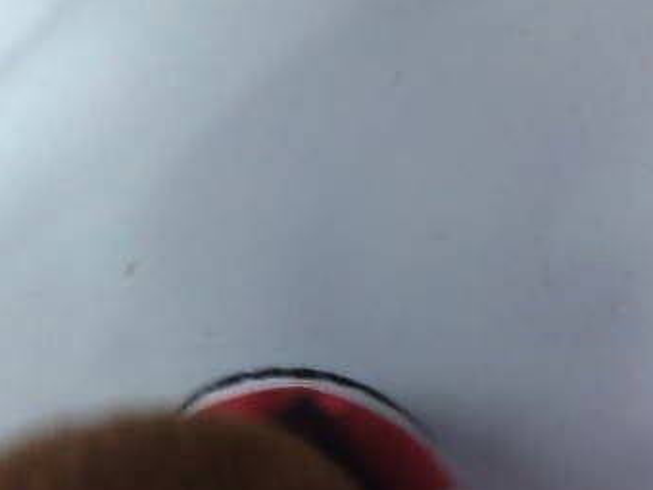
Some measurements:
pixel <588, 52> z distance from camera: 15.9cm
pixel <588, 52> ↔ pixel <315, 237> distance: 5.9cm
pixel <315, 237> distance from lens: 16.3cm
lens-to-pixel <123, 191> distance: 16.5cm
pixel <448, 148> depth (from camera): 16.1cm
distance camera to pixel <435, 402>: 16.2cm
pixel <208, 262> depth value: 16.4cm
